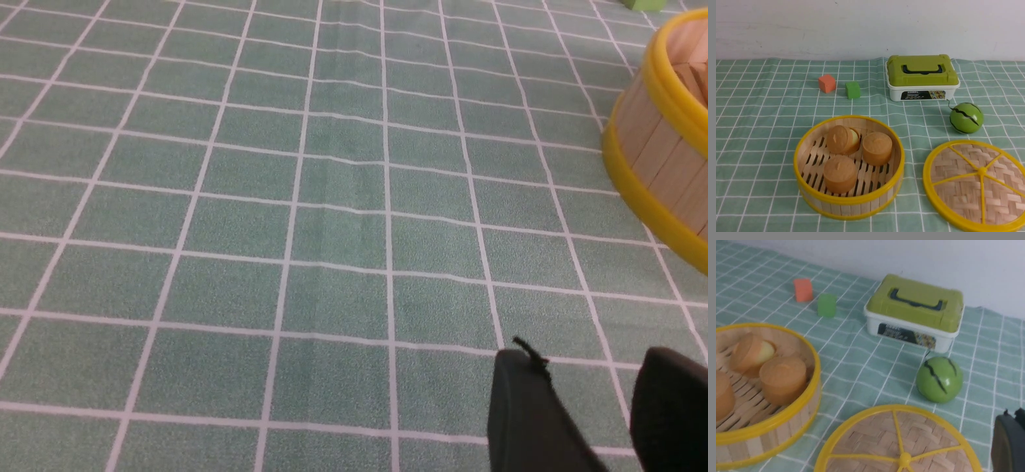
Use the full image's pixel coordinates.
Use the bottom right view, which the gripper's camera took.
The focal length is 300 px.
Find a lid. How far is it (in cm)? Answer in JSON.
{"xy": [873, 442], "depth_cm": 41.7}
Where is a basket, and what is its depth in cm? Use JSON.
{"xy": [787, 425], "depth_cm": 40.5}
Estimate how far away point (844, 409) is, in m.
0.494
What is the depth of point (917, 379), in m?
0.502
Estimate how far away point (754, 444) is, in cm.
38.4
